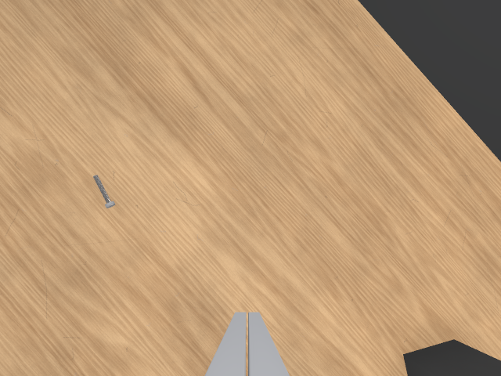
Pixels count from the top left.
**Question:** What is the separation between the fingertips and the bolt at pixel column 103, row 193? (Unit: cm) Digits only.
**Answer:** 11.8

**Question:** What is the separation between the fingertips and the spot at column 469, row 186? (Unit: cm) Digits only.
**Answer:** 21.7

**Question:** What is the separation between the fingertips and the spot at column 19, row 289? (Unit: cm) Digits only.
**Answer:** 14.0

**Question:** What is the separation between the fingertips and the spot at column 282, row 287? (Unit: cm) Digits only.
**Answer:** 6.3

